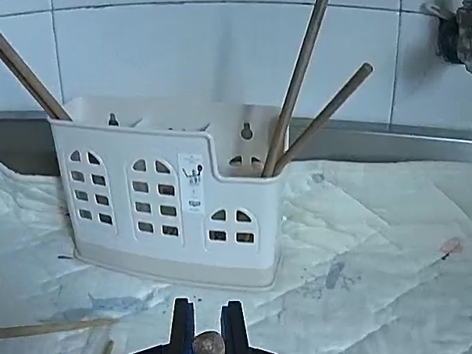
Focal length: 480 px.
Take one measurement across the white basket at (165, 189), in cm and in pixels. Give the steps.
Physical size: about 15.5 cm
Edge pixels: (158, 277), (170, 99)
Size in pixels = sqrt((170 - 158)^2 + (277 - 99)^2) = 178 px
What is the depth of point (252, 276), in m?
0.399
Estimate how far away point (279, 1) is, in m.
0.398
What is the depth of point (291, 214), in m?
0.447
